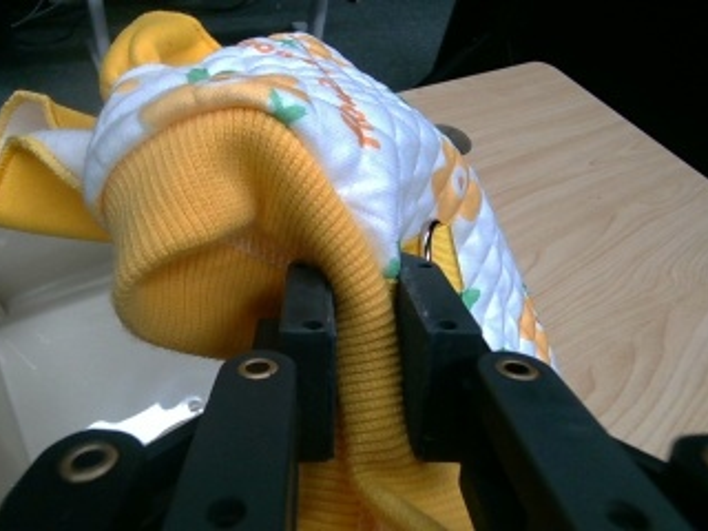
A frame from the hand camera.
What's the 3D distance pixel <332, 332> to pixel <36, 23>? Give it in centimetres. Just the number. -> 189.5
Quick one: depth of pixel <217, 490>? Give it in centimetres. Just the number. -> 4.9
Am I right that pixel <237, 138> is closer to the camera than pixel <547, 129>, or not? Write 1 for yes and 0 for no. -> 1
How far is pixel <332, 332> from where the picture was taken? Give it in centimetres. Just the number. -> 7.6
the depth at pixel <494, 290>? Give it in centimetres. Just the number. -> 15.2
Estimate the distance from the camera to pixel <259, 355>. Give it in centimetres. Just the number. -> 7.2
How much distance separates the camera from pixel <36, 23>? Give it in centimetres. Just the number. -> 145.8
